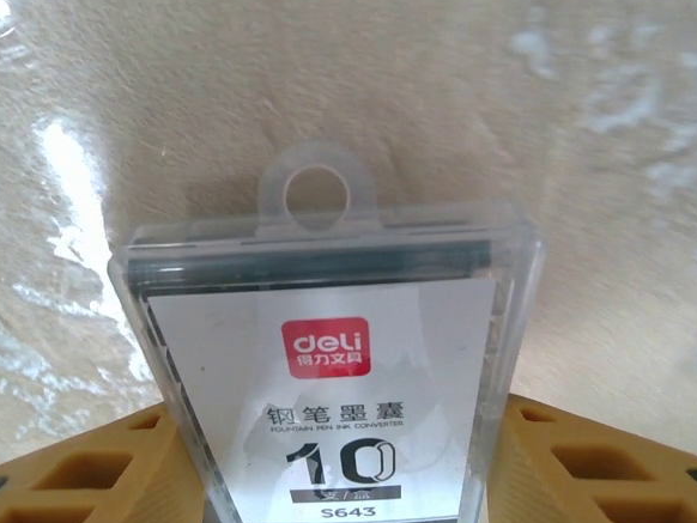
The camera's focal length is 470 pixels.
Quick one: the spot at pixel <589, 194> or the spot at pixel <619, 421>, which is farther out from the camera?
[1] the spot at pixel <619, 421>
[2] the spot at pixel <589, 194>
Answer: 1
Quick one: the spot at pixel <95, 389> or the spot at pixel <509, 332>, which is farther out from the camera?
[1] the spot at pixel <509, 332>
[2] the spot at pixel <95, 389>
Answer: 2
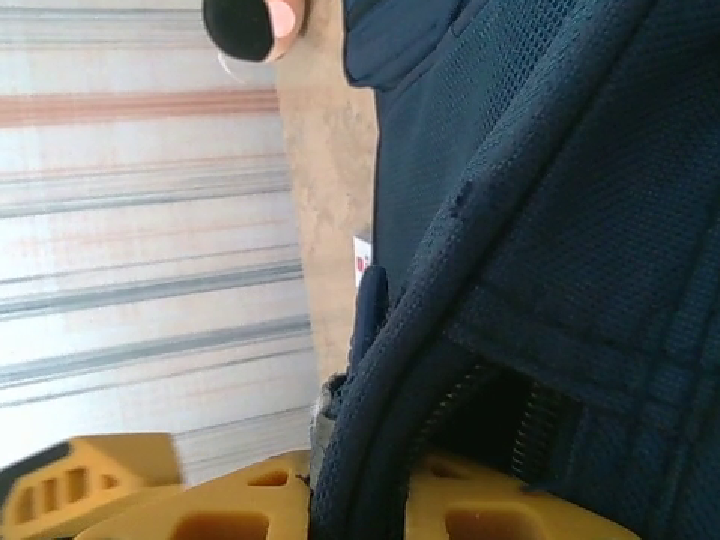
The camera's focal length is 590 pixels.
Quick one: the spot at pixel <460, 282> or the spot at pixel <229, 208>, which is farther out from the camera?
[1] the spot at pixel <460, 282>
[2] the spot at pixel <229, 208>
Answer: 2
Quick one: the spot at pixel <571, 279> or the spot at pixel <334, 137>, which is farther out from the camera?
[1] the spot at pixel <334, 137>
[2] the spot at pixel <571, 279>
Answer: 1
